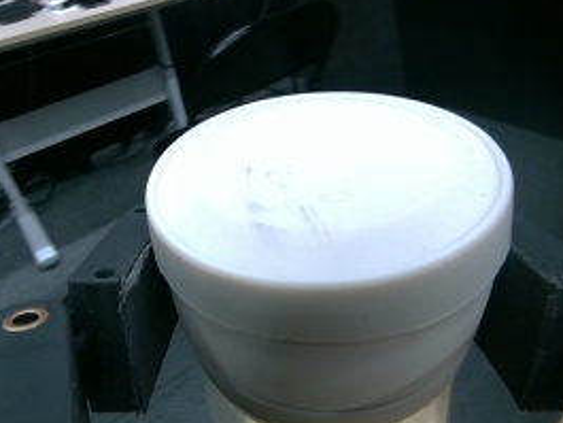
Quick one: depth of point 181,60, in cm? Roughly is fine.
205cm
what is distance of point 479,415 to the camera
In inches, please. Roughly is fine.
8in
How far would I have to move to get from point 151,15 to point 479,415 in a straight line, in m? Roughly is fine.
1.82m
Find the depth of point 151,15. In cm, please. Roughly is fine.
172cm
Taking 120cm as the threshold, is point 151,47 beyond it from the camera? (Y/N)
Y
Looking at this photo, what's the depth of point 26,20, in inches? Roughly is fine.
59in
